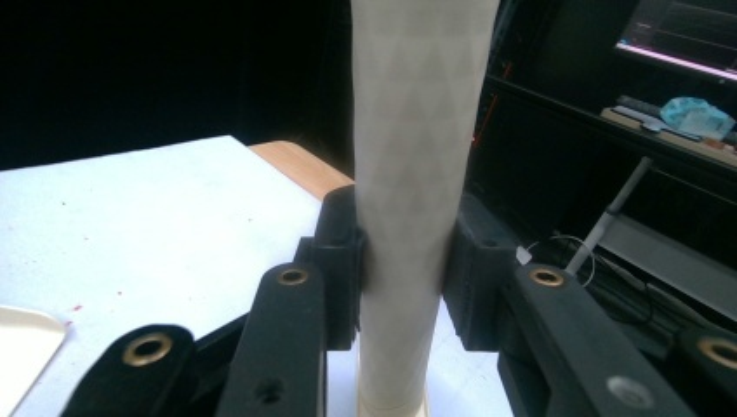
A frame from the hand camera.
I want to know how far the spot at (423,271) is from the camera.
About 3.4 inches
camera to the spot at (244,75) distance pls
About 46.0 inches
what is distance between the spot at (244,75) and the spot at (341,252)
About 48.4 inches
Say the depth of the spot at (341,252).
About 3.0 inches
the depth at the spot at (419,91)?
About 2.6 inches
I want to know how far the spot at (159,337) is from the camera.
About 2.3 inches
Along the viewing direction, how far away is the spot at (192,113)?
About 43.1 inches
